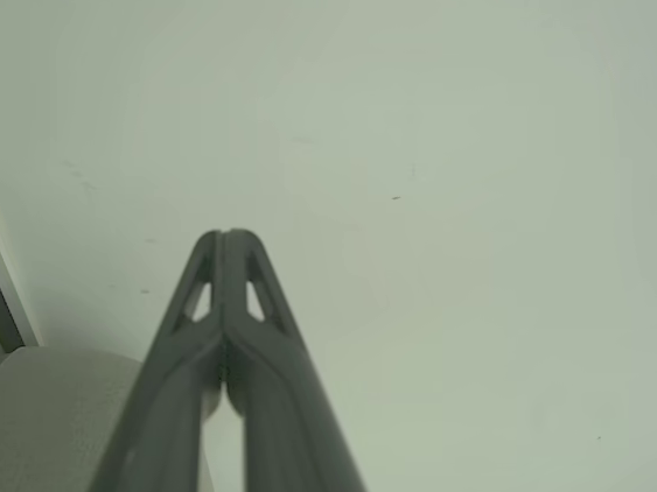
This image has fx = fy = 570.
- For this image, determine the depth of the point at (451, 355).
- 51.8 centimetres.
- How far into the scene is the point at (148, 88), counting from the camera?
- 41.2 centimetres.
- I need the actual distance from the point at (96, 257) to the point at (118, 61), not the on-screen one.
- 18.7 centimetres.
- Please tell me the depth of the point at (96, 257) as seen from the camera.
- 49.5 centimetres.
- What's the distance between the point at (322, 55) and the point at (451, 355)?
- 28.1 centimetres.
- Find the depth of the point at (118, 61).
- 40.3 centimetres.
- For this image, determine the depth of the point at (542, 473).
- 59.2 centimetres.
